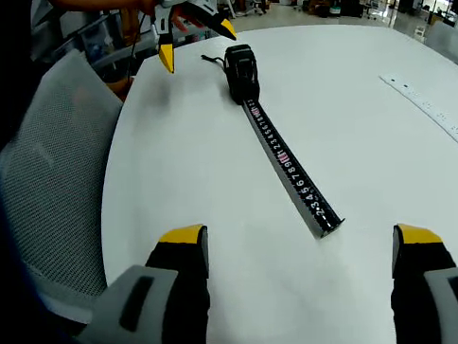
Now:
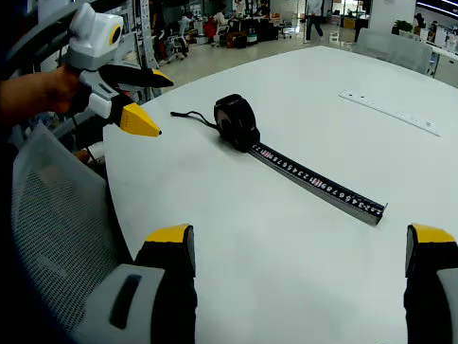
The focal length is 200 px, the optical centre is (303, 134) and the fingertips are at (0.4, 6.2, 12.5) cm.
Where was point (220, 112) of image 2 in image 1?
[227, 59]
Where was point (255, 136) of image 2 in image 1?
[255, 91]
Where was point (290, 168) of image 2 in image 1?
[268, 132]
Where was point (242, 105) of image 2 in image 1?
[246, 55]
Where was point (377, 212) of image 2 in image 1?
[328, 224]
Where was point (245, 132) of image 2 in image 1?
[245, 83]
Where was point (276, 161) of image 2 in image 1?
[259, 121]
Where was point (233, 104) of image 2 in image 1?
[236, 53]
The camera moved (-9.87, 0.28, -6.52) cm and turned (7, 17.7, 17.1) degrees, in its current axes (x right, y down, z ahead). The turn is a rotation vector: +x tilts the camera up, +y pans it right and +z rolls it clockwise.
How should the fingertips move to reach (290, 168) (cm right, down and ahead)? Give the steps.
In image 1: (268, 132)
Lens distortion: small
With the camera's turn undone = (268, 132) rotated by (-7, -17.7, -17.1) degrees = (204, 179)
Disparity in x = 204 − 290 = -86 px
Pixels from centre = 204 − 303 = -99 px
Depth = (focal length × move right − pixels from centre × move ahead) ÷ disparity = (200 × (-9.87) − (-99) × (-6.52)) ÷ (-86) = (-1974 − 645.48) ÷ (-86) = -2619.48 ÷ (-86) = 30.5 cm
Right of the camera = (x − centre x) × depth ÷ focal length = (290 − 303) × 30.5 ÷ 200 = -2.0 cm
Down from the camera = (y − centre y) × depth ÷ focal length = (168 − 134) × 30.5 ÷ 200 = 5.2 cm
Offset = (right, down, depth) − fingertips = (-2.0, 5.2, 30.5) − (0.4, 6.2, 12.5) = (-2.4, -1.0, 18.0) cm
Between the fingers? no
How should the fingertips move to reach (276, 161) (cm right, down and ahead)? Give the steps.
In image 1: (259, 121)
Lens distortion: small
With the camera's turn undone = (259, 121) rotated by (-7, -17.7, -17.1) degrees = (189, 171)
Disparity in x = 189 − 276 = -87 px
Pixels from centre = 189 − 303 = -114 px
Depth = (focal length × move right − pixels from centre × move ahead) ÷ disparity = (200 × (-9.87) − (-114) × (-6.52)) ÷ (-87) = (-1974 − 743.28) ÷ (-87) = -2717.28 ÷ (-87) = 31.2 cm
Right of the camera = (x − centre x) × depth ÷ focal length = (276 − 303) × 31.2 ÷ 200 = -4.2 cm
Down from the camera = (y − centre y) × depth ÷ focal length = (161 − 134) × 31.2 ÷ 200 = 4.2 cm
Offset = (right, down, depth) − fingertips = (-4.2, 4.2, 31.2) − (0.4, 6.2, 12.5) = (-4.6, -2.0, 18.7) cm
Between the fingers? no
